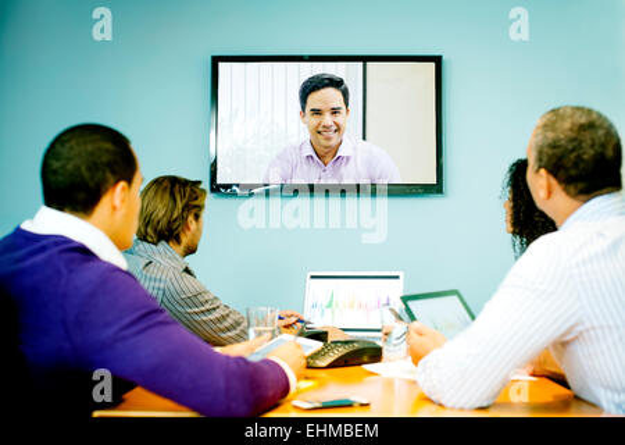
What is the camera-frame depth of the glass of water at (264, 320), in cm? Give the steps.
Edge pixels: (247, 323), (278, 323)
Physical size across the view ≈ 8.1 cm
Size in pixels = 278 − 247 = 31 px
Focal length ≈ 530 px
Distance = focal length × physical size ÷ size in pixels = 530 × 8.1 ÷ 31 = 138.5 cm
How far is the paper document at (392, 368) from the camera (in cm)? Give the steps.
Edge pixels: (362, 367), (415, 367)
Physical size across the view ≈ 14.7 cm
Size in pixels = 415 − 362 = 53 px
Distance = focal length × physical size ÷ size in pixels = 530 × 14.7 ÷ 53 = 147.0 cm
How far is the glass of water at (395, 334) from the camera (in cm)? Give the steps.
Edge pixels: (393, 306), (393, 361)
Physical size across the view ≈ 15.8 cm
Size in pixels = 361 − 306 = 55 px
Distance = focal length × physical size ÷ size in pixels = 530 × 15.8 ÷ 55 = 152.3 cm
